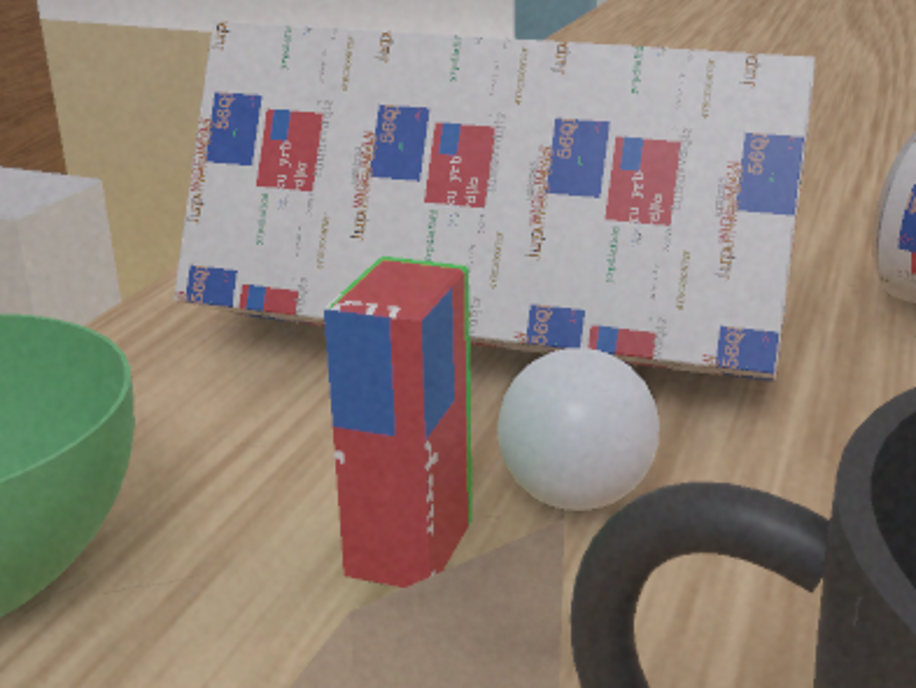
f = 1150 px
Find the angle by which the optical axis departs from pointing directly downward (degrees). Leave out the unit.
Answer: 64
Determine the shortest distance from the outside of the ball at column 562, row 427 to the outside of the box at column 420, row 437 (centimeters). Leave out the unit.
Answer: 0.9
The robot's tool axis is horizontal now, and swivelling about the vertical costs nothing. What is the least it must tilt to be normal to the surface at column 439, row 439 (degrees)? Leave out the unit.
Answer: 0
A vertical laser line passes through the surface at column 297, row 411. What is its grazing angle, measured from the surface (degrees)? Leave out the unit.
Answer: 90
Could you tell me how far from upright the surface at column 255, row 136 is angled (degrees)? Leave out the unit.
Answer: 29
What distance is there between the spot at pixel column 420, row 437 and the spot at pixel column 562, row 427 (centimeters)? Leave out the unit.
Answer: 4.0
